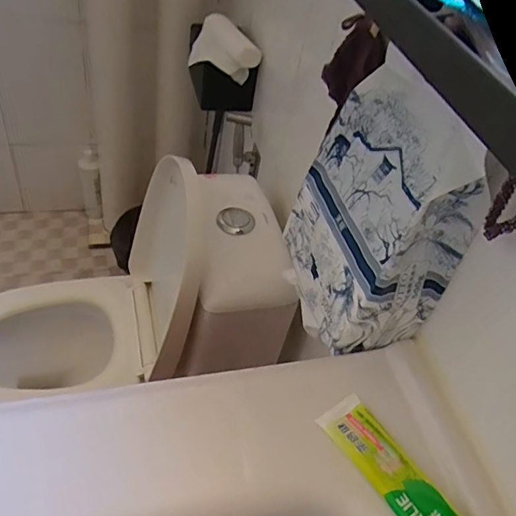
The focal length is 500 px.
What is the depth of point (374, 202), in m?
0.51
